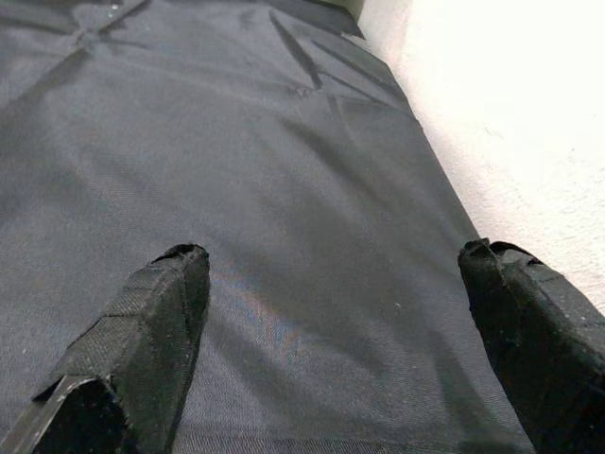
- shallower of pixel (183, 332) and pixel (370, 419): Pixel (183, 332)
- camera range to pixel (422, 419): 13.0 centimeters
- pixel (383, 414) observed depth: 12.8 centimeters
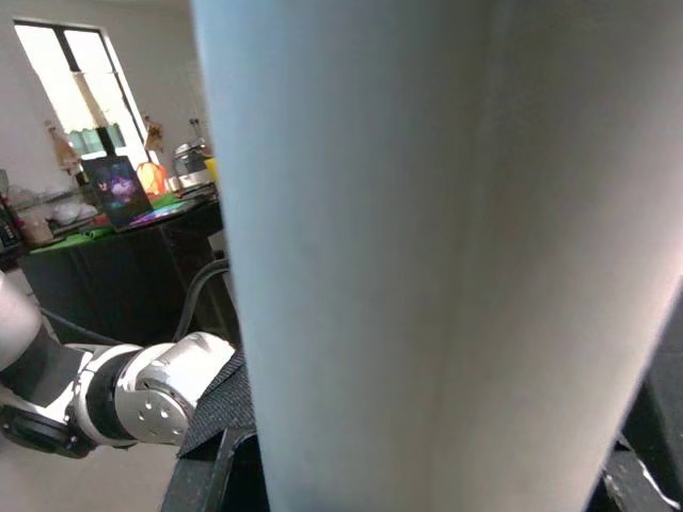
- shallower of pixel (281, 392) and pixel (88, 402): Pixel (281, 392)
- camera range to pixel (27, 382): 30.0 centimeters
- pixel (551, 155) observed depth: 4.3 centimeters
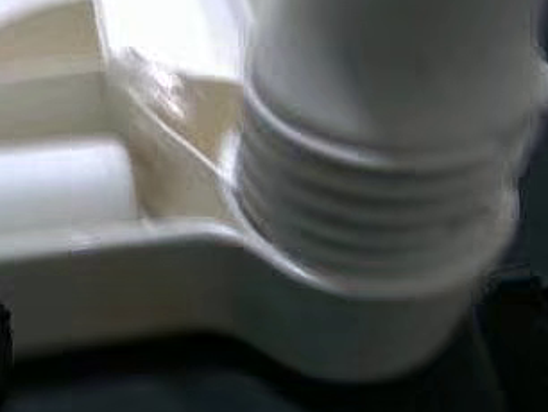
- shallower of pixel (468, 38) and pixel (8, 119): Pixel (468, 38)
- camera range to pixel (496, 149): 11.1 centimeters
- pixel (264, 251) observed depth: 12.6 centimeters
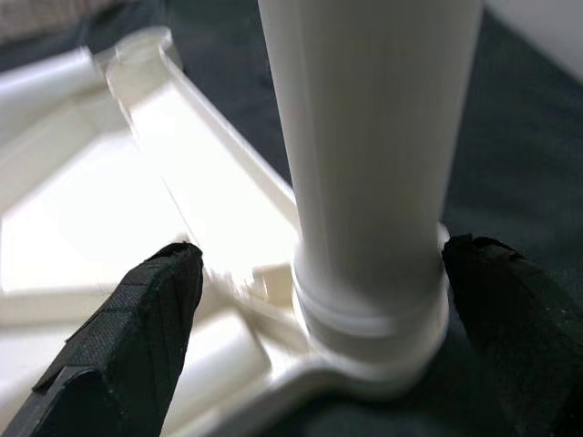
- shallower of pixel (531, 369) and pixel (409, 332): Pixel (531, 369)
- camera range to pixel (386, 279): 9.0 centimeters
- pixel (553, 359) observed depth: 6.3 centimeters
